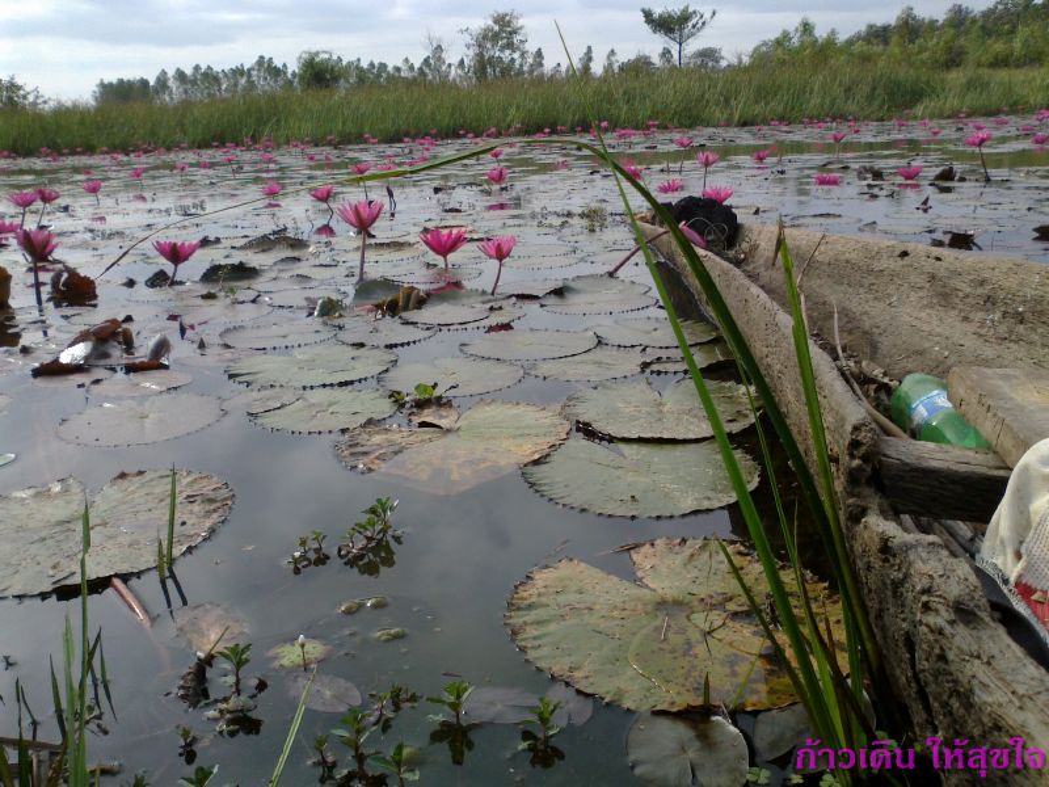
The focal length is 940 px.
Can you tell how far the clear plastic bottle at pixel column 932, row 413 is from the camera? In camera coordinates, the clear plastic bottle at pixel column 932, row 413 has a depth of 4.9ft.
